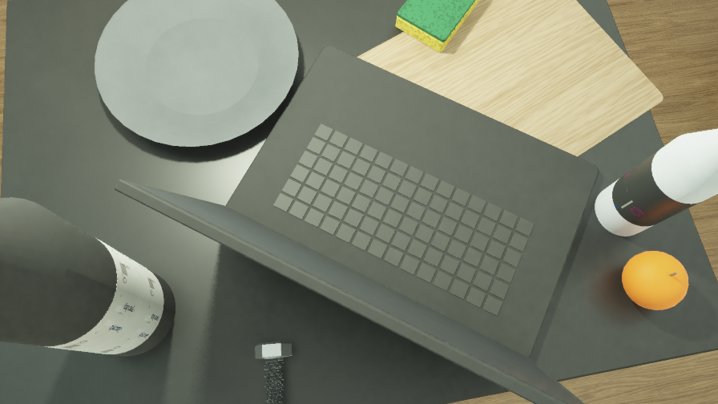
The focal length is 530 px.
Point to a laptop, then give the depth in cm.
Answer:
(408,216), 57.9 cm

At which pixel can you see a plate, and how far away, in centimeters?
[195, 67], 63.7 centimeters

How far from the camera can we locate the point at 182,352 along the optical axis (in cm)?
53.6

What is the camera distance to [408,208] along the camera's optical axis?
582mm

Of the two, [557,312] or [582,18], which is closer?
[557,312]

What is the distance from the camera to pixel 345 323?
552 millimetres

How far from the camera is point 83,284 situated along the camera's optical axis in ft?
1.152

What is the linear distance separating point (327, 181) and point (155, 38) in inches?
11.13

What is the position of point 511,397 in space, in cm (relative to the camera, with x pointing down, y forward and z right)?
(52.8, 143.3, 41.2)

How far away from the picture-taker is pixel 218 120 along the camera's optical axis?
0.610 m

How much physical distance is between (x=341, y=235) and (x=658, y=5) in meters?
1.840

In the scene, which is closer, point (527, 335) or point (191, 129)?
point (527, 335)

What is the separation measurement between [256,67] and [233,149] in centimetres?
10.8

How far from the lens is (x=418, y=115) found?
0.619m

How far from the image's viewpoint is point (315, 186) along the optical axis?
58.5 cm

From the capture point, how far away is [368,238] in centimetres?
56.8

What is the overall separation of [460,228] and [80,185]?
0.421 meters

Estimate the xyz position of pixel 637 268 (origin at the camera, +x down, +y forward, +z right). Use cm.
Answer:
(6.7, 53.9, 28.3)

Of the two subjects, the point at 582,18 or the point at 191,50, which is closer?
the point at 191,50
